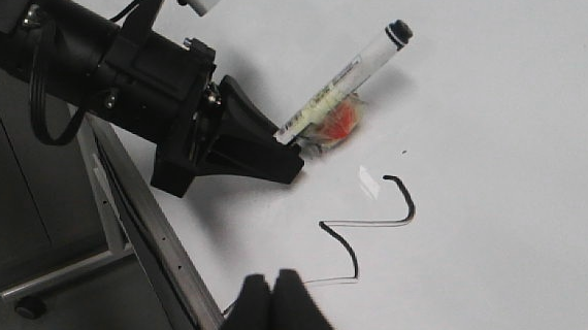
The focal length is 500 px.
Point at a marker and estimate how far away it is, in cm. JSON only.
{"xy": [376, 55], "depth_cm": 31.3}
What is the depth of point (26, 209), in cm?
115.5
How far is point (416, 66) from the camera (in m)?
0.308
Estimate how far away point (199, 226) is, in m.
0.397
